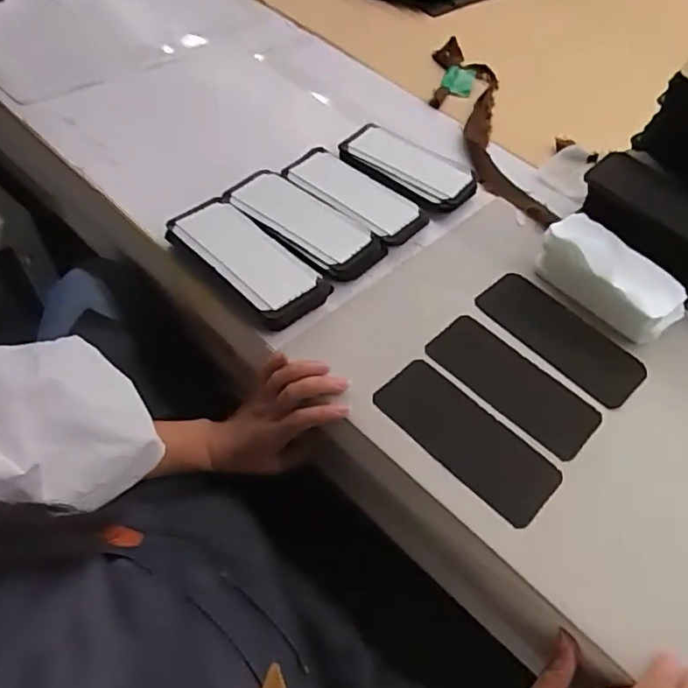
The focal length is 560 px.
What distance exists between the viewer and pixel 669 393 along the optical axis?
52.2 cm

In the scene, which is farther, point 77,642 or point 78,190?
point 78,190

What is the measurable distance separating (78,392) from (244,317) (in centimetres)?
15.0

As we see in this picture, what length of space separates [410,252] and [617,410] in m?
0.262

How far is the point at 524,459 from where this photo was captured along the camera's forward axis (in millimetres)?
462

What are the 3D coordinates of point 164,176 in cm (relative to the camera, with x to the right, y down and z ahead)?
(-19.3, -18.1, 61.9)

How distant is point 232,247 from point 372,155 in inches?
8.87

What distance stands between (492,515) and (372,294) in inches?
9.51

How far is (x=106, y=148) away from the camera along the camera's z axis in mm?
651

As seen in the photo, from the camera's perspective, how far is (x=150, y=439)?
19.10 inches

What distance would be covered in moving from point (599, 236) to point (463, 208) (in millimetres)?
152

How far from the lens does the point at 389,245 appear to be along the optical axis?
590 mm

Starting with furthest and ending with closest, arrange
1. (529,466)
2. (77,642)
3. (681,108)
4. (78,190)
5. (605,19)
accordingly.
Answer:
(605,19) → (78,190) → (681,108) → (529,466) → (77,642)

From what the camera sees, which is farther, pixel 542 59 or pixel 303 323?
pixel 542 59

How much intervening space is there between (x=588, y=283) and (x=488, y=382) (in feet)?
0.500

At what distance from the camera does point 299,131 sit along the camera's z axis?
67.8 cm

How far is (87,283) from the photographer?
2.031ft

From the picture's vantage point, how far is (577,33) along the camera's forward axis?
1090 millimetres

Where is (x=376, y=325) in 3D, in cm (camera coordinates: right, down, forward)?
(3.2, -1.8, 53.4)

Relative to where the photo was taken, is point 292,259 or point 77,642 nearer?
point 77,642

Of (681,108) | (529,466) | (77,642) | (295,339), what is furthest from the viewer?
(681,108)

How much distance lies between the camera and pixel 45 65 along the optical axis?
0.695m

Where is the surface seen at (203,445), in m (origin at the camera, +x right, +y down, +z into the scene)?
(-0.133, 0.096, 0.541)
